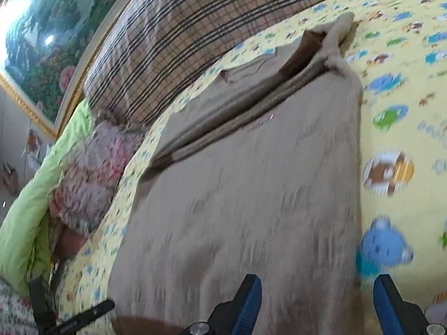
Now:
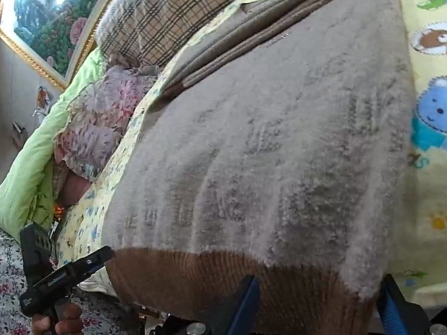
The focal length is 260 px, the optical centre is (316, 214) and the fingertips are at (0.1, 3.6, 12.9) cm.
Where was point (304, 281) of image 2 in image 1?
out of view
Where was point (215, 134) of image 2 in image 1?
[210, 230]
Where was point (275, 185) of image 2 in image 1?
[264, 294]
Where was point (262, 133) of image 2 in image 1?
[252, 249]
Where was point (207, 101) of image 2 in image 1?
[198, 189]
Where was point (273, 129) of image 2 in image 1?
[261, 248]
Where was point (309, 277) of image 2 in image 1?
out of view
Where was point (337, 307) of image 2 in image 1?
out of view
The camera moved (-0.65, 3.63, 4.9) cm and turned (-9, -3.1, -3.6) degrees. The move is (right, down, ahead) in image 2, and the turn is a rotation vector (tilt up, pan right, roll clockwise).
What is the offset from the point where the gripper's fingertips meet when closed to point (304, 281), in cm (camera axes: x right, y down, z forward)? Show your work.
In image 1: out of view, so can't triangulate
Depth by eye ~ 11.9 cm
Right of the camera = (x - centre x) * depth / focal length = (304 - 316) * 11.9 / 260 = -0.5 cm
Down from the camera = (y - centre y) * depth / focal length = (281 - 214) * 11.9 / 260 = 3.1 cm
Offset = (right, down, depth) - fingertips = (-0.5, 3.1, 11.9) - (0.1, 3.6, 12.9) = (-0.6, -0.5, -1.0) cm
If I closed now, would that point be between the fingertips? yes
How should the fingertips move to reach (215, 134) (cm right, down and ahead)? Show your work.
In image 1: (210, 230)
Lens distortion: too large to triangulate
Depth by eye ~ 18.2 cm
Right of the camera ~ -7.8 cm
Down from the camera ~ -6.1 cm
Offset = (right, down, depth) - fingertips = (-7.8, -6.1, 18.2) - (0.1, 3.6, 12.9) = (-7.9, -9.7, 5.3) cm
If I closed now, would that point be between the fingertips? no
